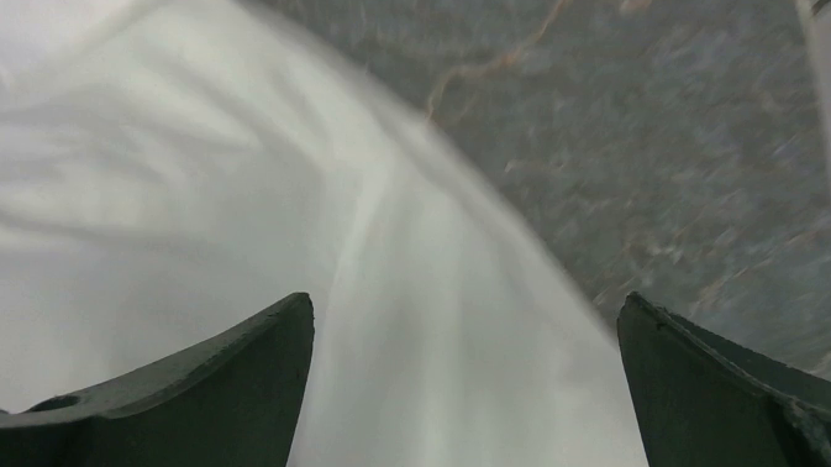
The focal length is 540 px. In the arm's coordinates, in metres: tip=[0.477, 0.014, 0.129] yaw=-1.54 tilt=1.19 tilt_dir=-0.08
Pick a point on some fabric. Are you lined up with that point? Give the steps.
Fabric: at (195, 173)
Going straight down, the gripper lands at: (405, 343)
Error right in the picture ≈ -0.104 m
Error up in the picture ≈ 0.076 m
Picture right, in the arm's axes = (cos(yaw), sin(yaw)) = (cos(-1.54), sin(-1.54)) = (0.031, -1.000)
Picture up, in the arm's axes = (-sin(yaw), cos(yaw)) = (1.000, 0.031)
Move = error right · picture right + error up · picture up = -0.104 · (0.031, -1.000) + 0.076 · (1.000, 0.031) = (0.073, 0.106) m
New position = tip + move = (0.477, 0.014) + (0.073, 0.106) = (0.550, 0.120) m
Length of the move = √(0.073² + 0.106²) = 0.129 m
Lined up (within 0.02 m)? 0.129 ≥ 0.02, so no
